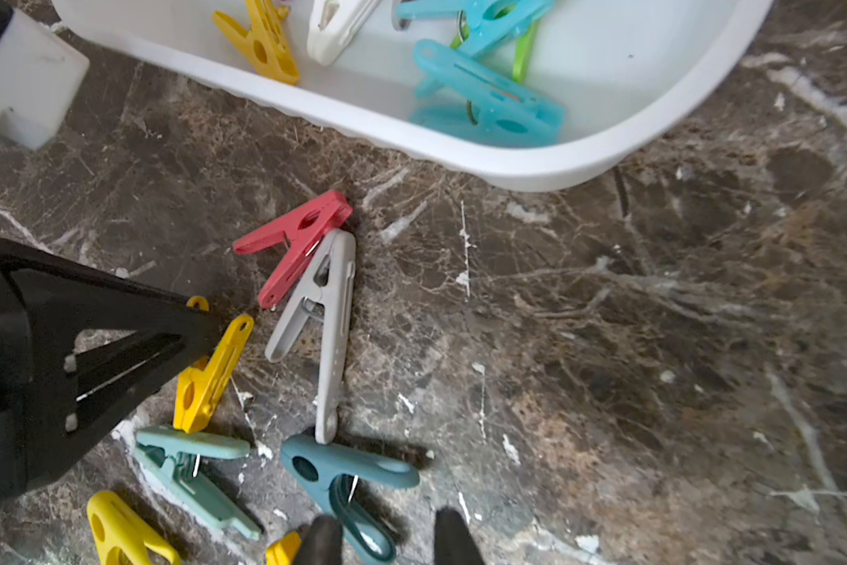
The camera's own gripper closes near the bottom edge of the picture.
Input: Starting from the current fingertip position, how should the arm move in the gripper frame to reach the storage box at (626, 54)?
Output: 0.082 m to the right, 0.081 m up and 0.112 m forward.
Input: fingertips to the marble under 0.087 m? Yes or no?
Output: No.
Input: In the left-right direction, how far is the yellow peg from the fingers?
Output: 0.079 m to the left.
